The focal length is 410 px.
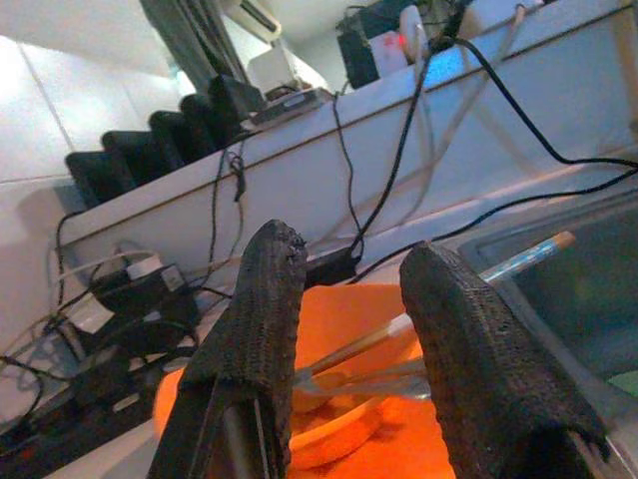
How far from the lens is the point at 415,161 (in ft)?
1.81

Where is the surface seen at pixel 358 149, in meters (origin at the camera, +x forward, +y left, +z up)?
(0.563, -0.055, 0.123)

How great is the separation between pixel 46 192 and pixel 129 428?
0.51 meters

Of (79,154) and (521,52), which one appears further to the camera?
(79,154)

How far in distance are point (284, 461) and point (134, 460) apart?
364 millimetres

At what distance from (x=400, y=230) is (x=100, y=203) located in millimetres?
528

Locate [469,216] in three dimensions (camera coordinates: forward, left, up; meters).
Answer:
(0.565, -0.210, 0.031)

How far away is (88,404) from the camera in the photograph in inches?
16.23

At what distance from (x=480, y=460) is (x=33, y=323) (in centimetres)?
74.9

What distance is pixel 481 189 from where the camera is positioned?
560mm

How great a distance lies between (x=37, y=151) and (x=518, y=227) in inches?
31.87

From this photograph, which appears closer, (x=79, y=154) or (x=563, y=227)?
(x=563, y=227)

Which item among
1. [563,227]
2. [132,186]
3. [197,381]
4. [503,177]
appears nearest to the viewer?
[197,381]

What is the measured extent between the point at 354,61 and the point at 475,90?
188 millimetres

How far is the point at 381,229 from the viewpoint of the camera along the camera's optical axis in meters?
0.60

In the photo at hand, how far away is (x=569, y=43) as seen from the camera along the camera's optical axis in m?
0.49

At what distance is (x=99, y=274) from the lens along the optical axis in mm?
654

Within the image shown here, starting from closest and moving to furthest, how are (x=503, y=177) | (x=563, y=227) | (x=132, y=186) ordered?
1. (x=563, y=227)
2. (x=503, y=177)
3. (x=132, y=186)

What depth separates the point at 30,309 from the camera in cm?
63.9

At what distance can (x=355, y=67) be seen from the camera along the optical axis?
23.85 inches

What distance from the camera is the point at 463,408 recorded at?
66mm

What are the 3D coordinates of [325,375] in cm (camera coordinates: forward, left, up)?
(28.1, -0.5, -9.5)

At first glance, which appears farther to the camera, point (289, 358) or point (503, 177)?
point (503, 177)
